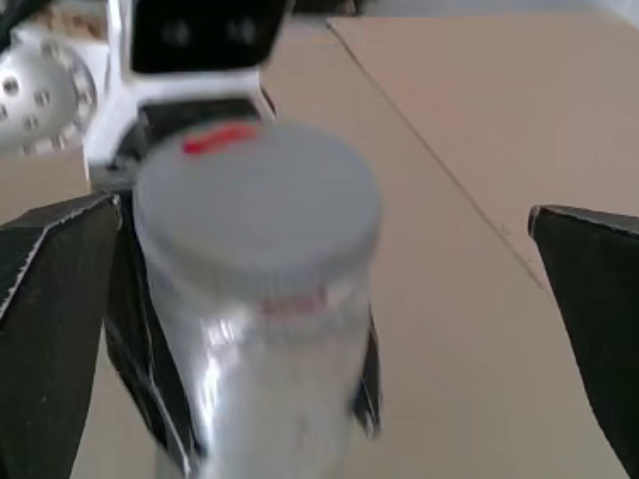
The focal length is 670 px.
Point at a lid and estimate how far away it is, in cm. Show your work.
Position in the image: (251, 208)
Edge pixels: (135, 209), (380, 209)
Apparent span = 380 - 135 = 245 px
Real span: about 4.7 cm
Depth = focal length * real span / apparent span = 670 * 4.7 / 245 = 12.9 cm
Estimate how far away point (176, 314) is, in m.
0.126
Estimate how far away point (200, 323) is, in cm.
12.4
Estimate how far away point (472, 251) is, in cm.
46.1
